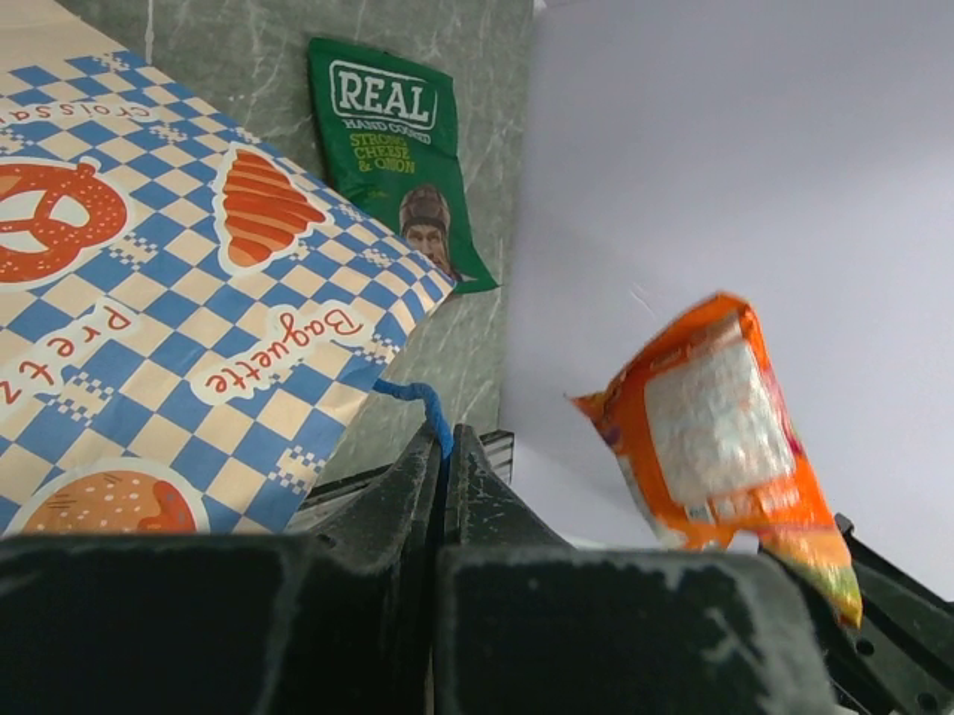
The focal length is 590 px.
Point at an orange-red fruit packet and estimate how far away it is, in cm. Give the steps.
Location: (693, 423)
Opposite edges: (660, 537), (803, 448)
Span in pixels = sqrt((803 - 660)**2 + (537 - 448)**2) = 168 px
Physical span ~ 8.2 cm
Depth = focal length * physical span / span in pixels = 590 * 8.2 / 168 = 28.8 cm
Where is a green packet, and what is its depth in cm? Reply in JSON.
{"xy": [385, 107], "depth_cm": 59.4}
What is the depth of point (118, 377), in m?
0.15
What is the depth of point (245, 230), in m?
0.19
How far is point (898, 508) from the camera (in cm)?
74.9
